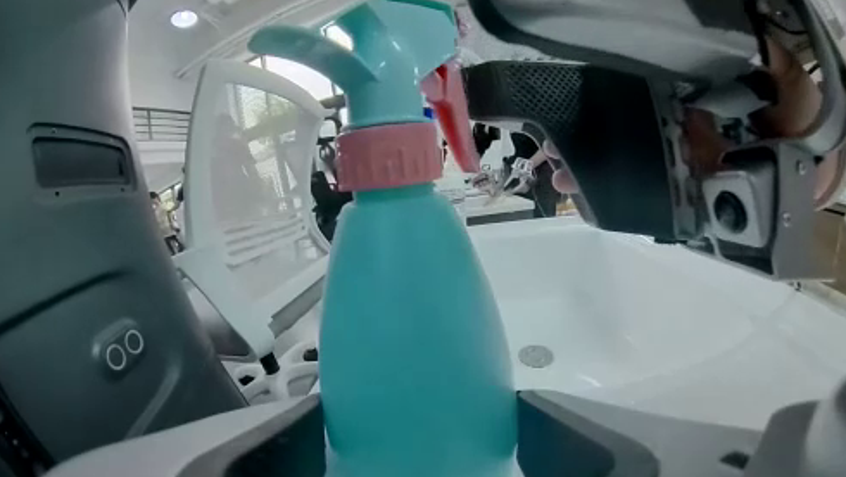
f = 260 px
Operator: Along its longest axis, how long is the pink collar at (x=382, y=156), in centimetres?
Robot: Best guess, 4 centimetres.
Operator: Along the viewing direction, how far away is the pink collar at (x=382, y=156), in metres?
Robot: I'd say 0.08 metres.
